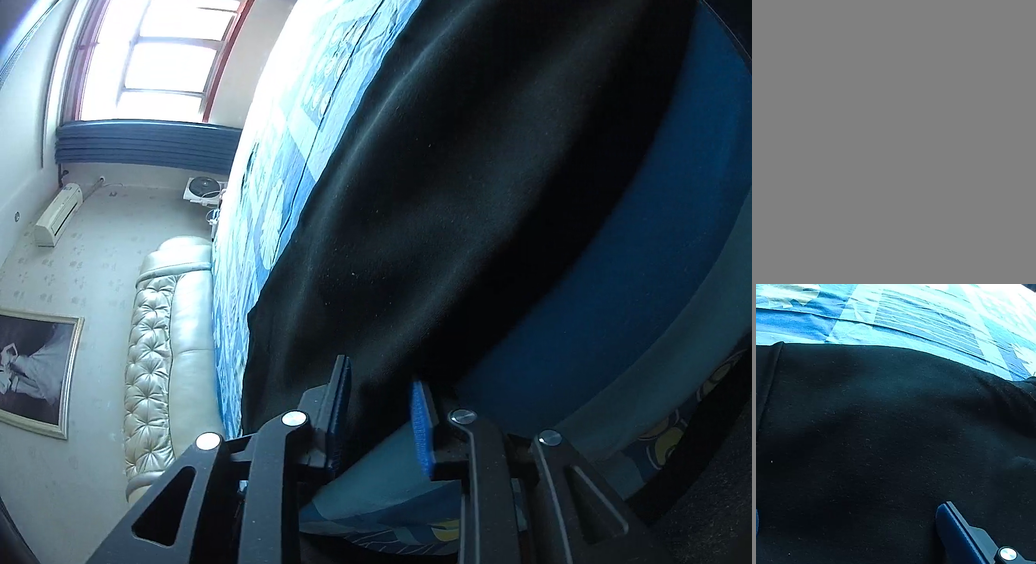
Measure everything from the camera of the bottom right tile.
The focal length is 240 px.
[request] what depth is the black pants located at x=887, y=454 at
A. 13.2 cm
B. 6.7 cm
[reply] A.
[request] what depth is the bed located at x=809, y=287 at
A. 30.3 cm
B. 59.1 cm
[reply] A.
[request] what depth is point x=832, y=396 at
A. 3.7 cm
B. 1.9 cm
C. 14.4 cm
D. 7.3 cm
[reply] C.
[request] what depth is point x=995, y=345 at
A. 18.5 cm
B. 34.0 cm
C. 62.2 cm
[reply] B.
[request] what depth is point x=1028, y=433 at
A. 12.6 cm
B. 28.3 cm
C. 42.4 cm
D. 18.9 cm
[reply] D.
[request] what depth is point x=802, y=544 at
A. 21.6 cm
B. 2.2 cm
C. 10.0 cm
D. 4.6 cm
[reply] C.
[request] Check which of point x=992, y=379 and point x=904, y=472 is farther from the camera.
A. point x=904, y=472
B. point x=992, y=379
[reply] B.
